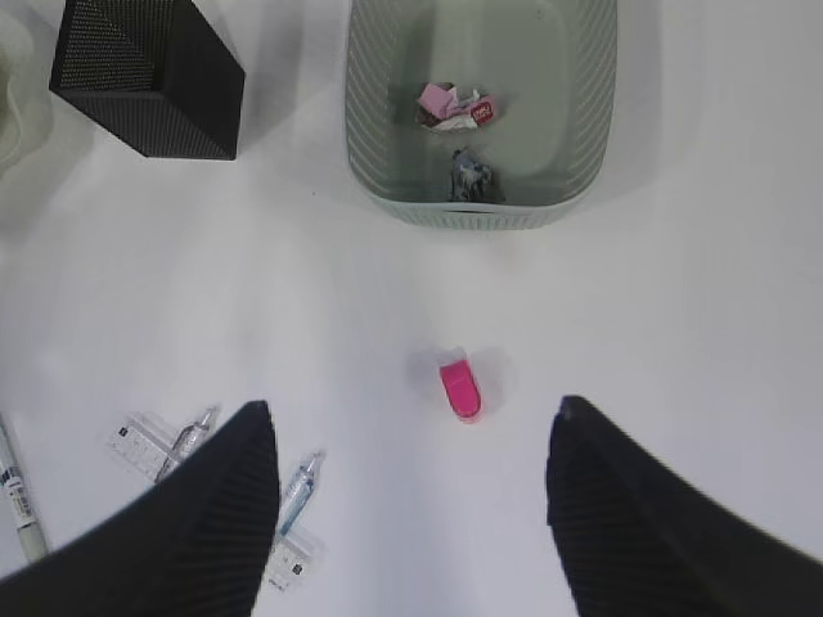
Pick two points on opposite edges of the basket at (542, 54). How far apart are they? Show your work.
Real size ≈ 15.6 cm
Edge pixels: (345, 115), (611, 115)
Size in pixels = 611 - 345 = 266 px
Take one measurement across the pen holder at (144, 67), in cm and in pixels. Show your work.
Real size ≈ 13.2 cm
Edge pixels: (52, 74), (244, 81)
Size in pixels = √((244 - 52)² + (81 - 74)²) = 192 px
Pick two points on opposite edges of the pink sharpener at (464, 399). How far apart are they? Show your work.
Real size ≈ 3.8 cm
Edge pixels: (453, 364), (472, 422)
Size in pixels = √((472 - 453)² + (422 - 364)²) = 61 px
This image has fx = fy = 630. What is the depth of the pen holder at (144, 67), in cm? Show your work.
Distance = focal length × real size / size in pixels = 630 × 13.2 / 192 = 43.3 cm
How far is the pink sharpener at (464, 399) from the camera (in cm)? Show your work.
Distance = focal length × real size / size in pixels = 630 × 3.8 / 61 = 39.2 cm
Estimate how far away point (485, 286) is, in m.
0.432
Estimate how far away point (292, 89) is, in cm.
47.8
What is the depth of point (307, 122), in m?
0.471
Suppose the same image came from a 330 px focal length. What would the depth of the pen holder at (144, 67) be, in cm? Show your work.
Distance = focal length × real size / size in pixels = 330 × 13.2 / 192 = 22.7 cm
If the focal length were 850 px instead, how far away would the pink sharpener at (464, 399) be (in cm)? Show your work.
Distance = focal length × real size / size in pixels = 850 × 3.8 / 61 = 53.0 cm
